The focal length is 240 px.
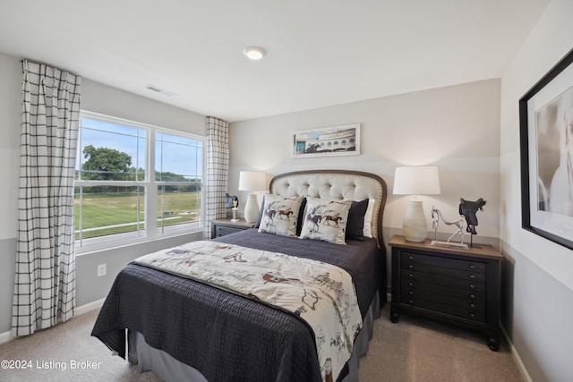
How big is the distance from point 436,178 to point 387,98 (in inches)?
44.1

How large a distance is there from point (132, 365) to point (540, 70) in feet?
10.9

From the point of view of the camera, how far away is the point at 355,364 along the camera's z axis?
1.51m

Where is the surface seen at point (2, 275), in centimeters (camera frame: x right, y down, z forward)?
(-232, 69, 198)

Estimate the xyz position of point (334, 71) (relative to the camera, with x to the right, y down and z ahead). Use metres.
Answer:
(0.44, -1.10, 2.21)

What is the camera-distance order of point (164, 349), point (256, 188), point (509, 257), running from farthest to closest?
point (256, 188) > point (509, 257) > point (164, 349)

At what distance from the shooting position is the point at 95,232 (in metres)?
2.65

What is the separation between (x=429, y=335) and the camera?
2.09 m

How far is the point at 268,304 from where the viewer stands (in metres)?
1.15

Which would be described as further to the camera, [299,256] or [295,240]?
[295,240]

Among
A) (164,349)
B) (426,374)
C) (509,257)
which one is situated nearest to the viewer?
(164,349)

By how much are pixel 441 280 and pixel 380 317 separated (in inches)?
27.2

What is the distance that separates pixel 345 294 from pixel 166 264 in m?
1.18

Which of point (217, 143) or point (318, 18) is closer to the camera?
point (318, 18)

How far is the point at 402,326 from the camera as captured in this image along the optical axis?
2.24 m

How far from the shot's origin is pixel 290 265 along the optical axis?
1648mm

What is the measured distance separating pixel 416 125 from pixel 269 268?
2.23m

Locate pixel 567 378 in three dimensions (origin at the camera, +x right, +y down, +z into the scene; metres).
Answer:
(1.39, 0.93, 1.19)

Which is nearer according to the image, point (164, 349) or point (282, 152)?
point (164, 349)

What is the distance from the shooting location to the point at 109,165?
2719mm

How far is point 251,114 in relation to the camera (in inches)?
140

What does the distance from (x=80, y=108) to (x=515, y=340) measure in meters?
4.23

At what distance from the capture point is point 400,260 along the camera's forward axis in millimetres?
2277
